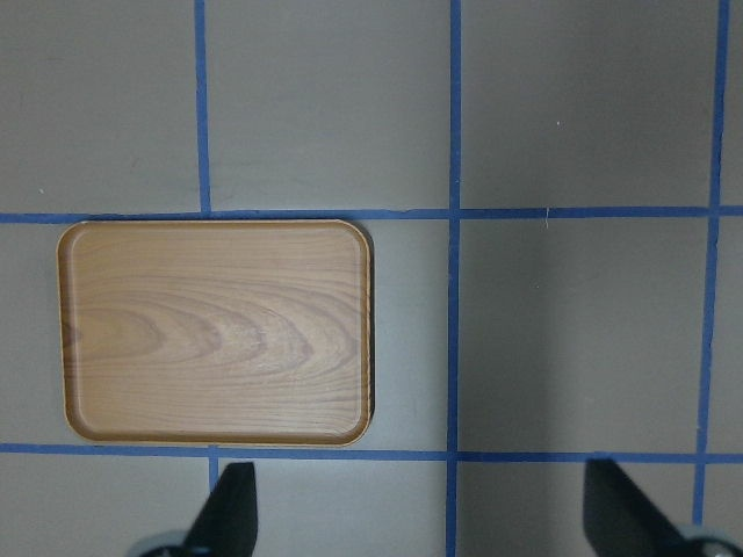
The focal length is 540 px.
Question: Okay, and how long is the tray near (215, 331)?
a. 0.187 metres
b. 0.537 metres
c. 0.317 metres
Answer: c

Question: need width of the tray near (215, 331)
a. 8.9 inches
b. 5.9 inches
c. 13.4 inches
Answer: a

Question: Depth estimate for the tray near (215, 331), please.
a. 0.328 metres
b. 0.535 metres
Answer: b

